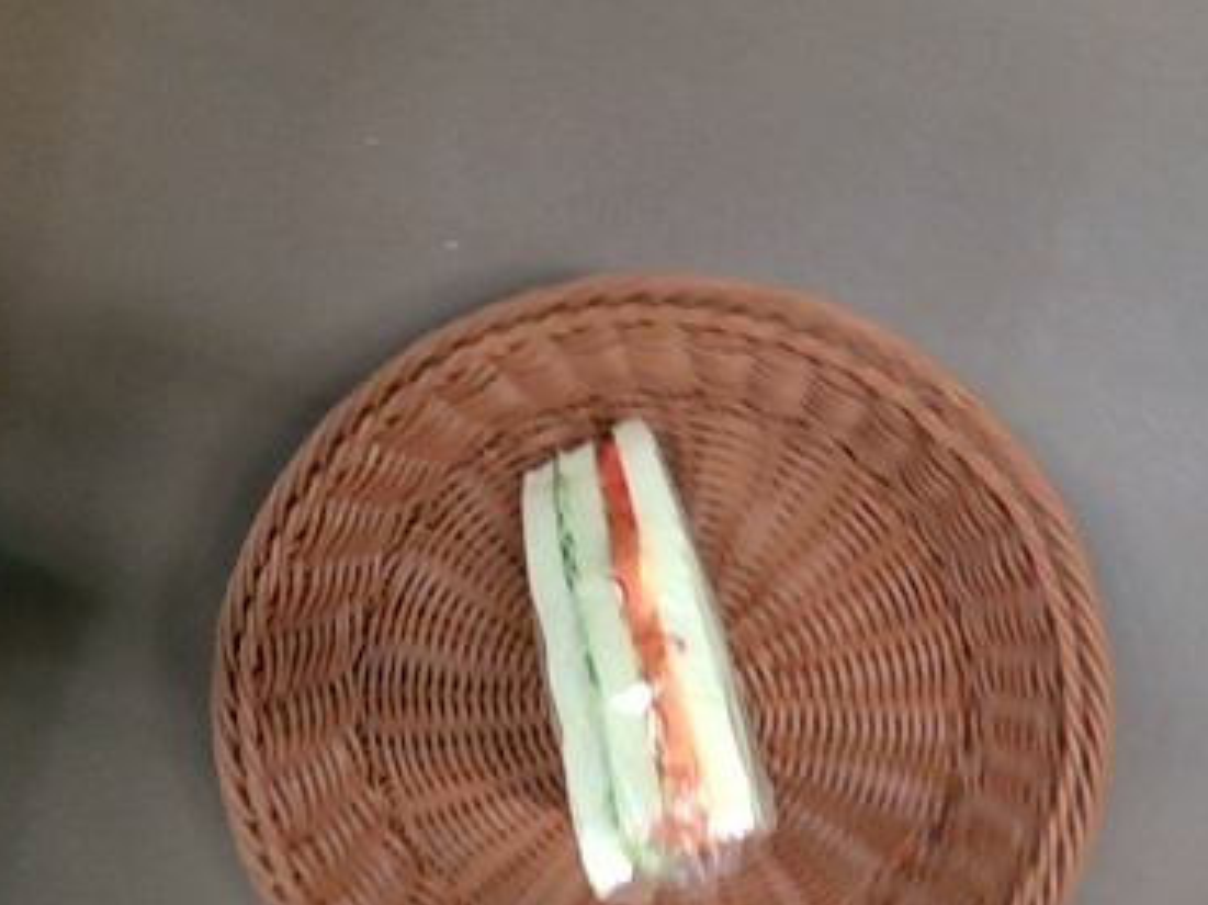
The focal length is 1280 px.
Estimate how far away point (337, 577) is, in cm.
43.1
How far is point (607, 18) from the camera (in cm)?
42.2
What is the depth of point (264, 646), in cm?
41.6
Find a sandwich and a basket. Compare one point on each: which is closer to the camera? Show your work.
Sandwich: at (640, 666), depth ~ 36.8 cm
Basket: at (367, 814), depth ~ 46.2 cm
Depths: 36.8 < 46.2
Closer: sandwich
